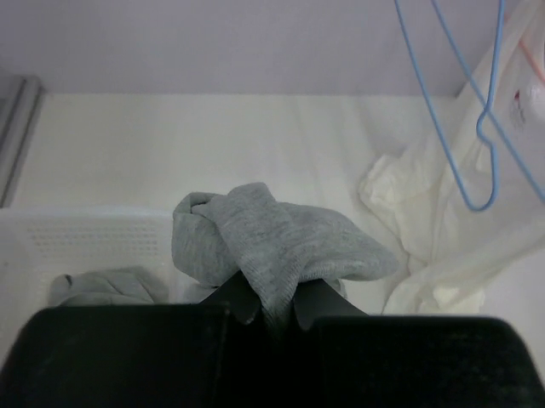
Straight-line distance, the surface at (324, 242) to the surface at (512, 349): 8cm.
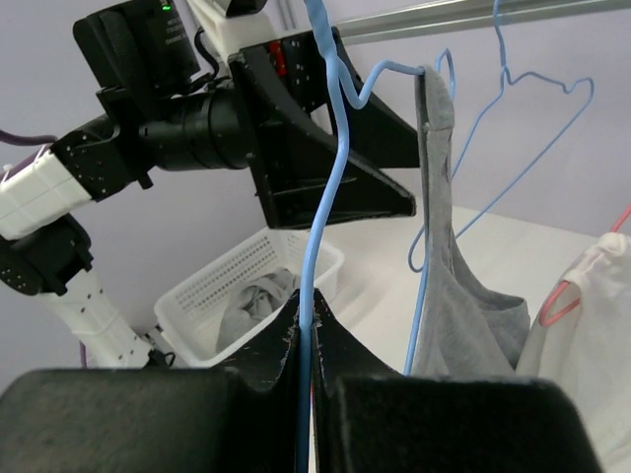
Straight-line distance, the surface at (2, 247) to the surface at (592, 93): 86cm.
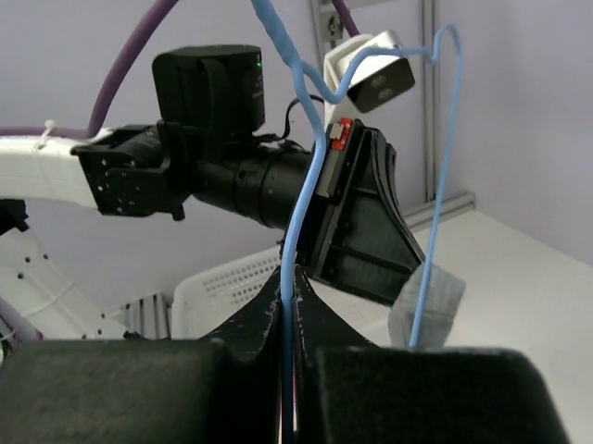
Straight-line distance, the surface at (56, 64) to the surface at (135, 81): 11cm.
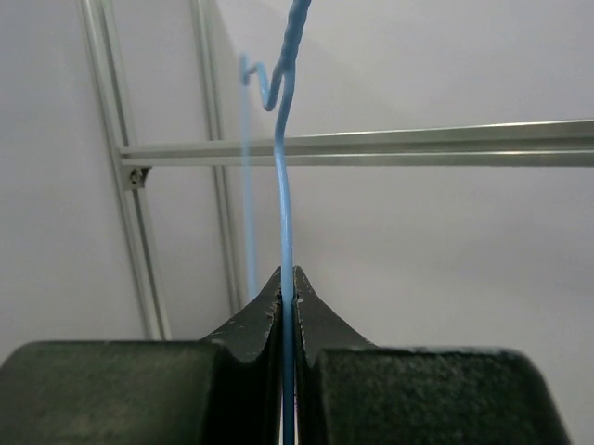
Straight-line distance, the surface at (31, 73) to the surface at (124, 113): 16cm.
